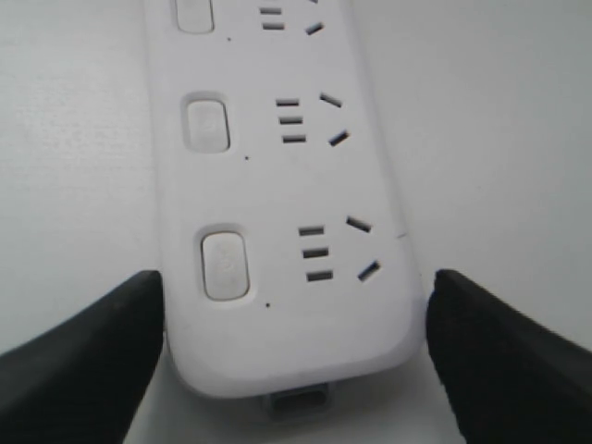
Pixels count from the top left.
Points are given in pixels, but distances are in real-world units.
Operator: What's the as-the-crow-flies distance from the spot at pixel column 527, row 378 to the spot at pixel column 468, row 242?
Robot: about 9.7 centimeters
Operator: What's the as-the-crow-flies distance from the spot at pixel column 129, row 323 to the spot at pixel column 523, row 98?
Robot: about 18.4 centimeters
Operator: What's the as-the-crow-flies distance from the spot at pixel column 450, row 238 to the spot at pixel column 450, row 274?
Robot: about 5.7 centimeters
Operator: Compute the depth of the spot at pixel column 129, row 323 in camera coordinates.
Robot: about 9.8 centimeters
Operator: What is the depth value of the spot at pixel column 468, row 242?
Robot: about 16.9 centimeters
Operator: Estimate the distance from the camera to the spot at pixel column 450, row 274.
Robot: about 11.4 centimeters
Operator: How far away from the viewer does the spot at pixel column 450, row 238 sit?
Robot: about 16.8 centimeters
